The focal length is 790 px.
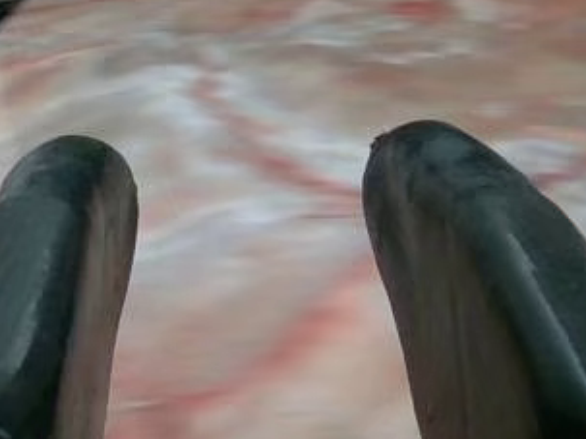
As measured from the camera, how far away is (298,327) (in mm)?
265

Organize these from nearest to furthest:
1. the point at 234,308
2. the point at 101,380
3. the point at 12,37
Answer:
the point at 101,380 < the point at 234,308 < the point at 12,37

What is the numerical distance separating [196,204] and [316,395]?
0.479ft

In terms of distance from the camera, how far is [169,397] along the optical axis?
0.238 meters

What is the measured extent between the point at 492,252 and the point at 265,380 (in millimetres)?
182

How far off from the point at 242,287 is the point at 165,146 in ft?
0.526

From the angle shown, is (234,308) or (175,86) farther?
(175,86)

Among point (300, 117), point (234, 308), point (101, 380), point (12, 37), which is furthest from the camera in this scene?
point (12, 37)

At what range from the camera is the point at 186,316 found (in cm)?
27.5

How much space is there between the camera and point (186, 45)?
612 mm

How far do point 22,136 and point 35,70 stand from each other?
16.0 cm

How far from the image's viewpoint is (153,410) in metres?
0.233

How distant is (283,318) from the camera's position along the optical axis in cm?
27.0

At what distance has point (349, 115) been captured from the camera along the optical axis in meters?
0.444

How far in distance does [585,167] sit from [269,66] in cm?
23.7

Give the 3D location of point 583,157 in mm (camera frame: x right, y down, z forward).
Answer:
(135, -29, 379)

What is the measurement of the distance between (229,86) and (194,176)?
135 mm

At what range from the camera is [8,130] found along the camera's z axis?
470 millimetres

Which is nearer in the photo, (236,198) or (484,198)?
(484,198)

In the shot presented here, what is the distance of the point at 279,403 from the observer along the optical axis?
0.765 feet

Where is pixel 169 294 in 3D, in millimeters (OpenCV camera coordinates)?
(-46, 28, 288)

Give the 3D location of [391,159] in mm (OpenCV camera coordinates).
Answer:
(12, -7, 95)

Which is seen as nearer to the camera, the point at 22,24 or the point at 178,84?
the point at 178,84
